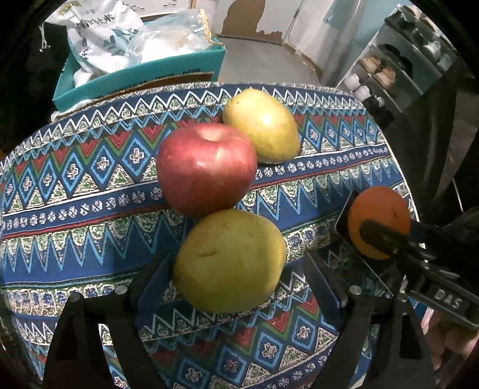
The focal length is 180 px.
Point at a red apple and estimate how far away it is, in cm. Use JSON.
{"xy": [207, 168], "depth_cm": 10.2}
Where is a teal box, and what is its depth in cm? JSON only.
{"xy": [140, 78], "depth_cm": 23.8}
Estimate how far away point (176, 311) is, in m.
0.12
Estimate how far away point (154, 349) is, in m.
0.10
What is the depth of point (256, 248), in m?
0.10
